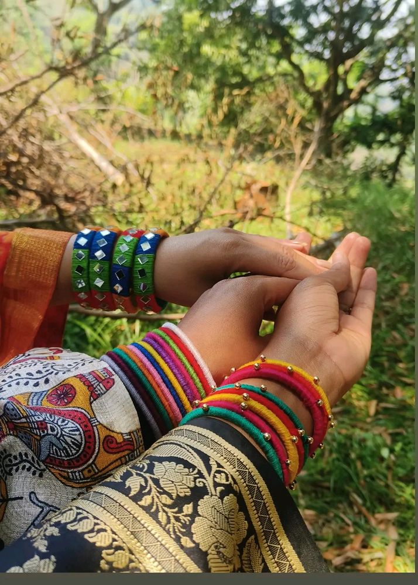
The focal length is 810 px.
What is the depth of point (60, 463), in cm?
45.7
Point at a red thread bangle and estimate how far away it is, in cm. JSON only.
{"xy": [276, 412], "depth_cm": 45.4}
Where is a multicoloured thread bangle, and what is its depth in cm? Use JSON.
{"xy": [158, 380], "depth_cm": 50.6}
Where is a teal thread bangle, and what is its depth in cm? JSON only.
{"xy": [244, 426], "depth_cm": 43.7}
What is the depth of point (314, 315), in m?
0.545
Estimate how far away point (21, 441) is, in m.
0.455
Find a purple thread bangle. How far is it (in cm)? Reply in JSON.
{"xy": [132, 391], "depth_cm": 50.0}
